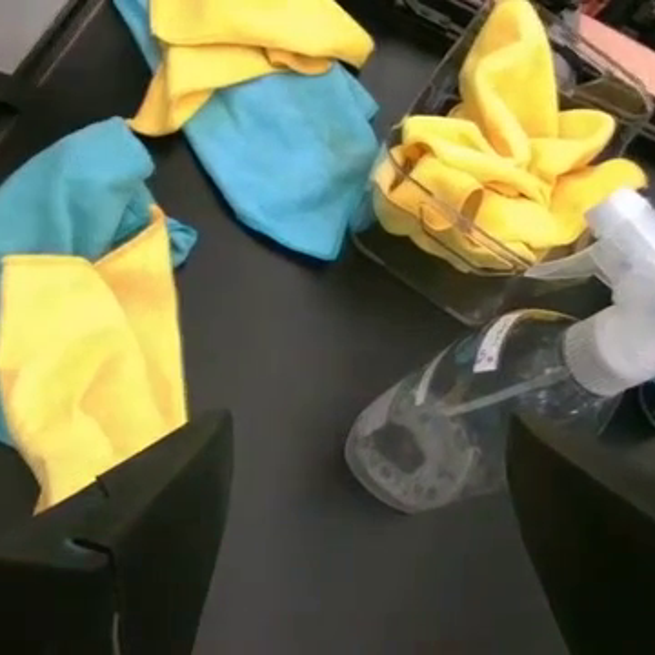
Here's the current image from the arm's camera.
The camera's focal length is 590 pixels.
left shift needed to align gripper with the bottle at (535, 384)?
=> no
would 62 mm of forward travel leave the gripper short of the bottle at (535, 384)
=> yes
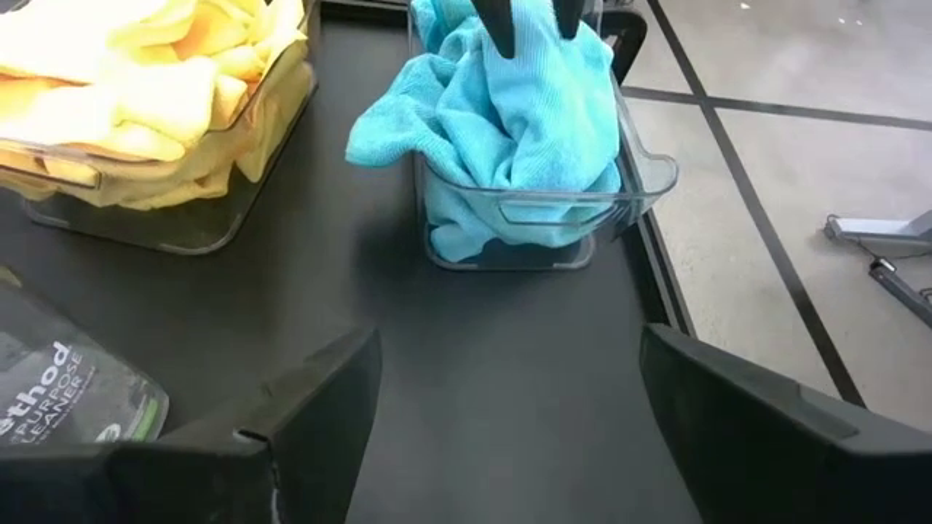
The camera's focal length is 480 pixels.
left shift needed to align gripper with the teal towel at (532, 80)?
=> no
would 400 mm of forward travel leave the gripper short of the teal towel at (532, 80)
=> no
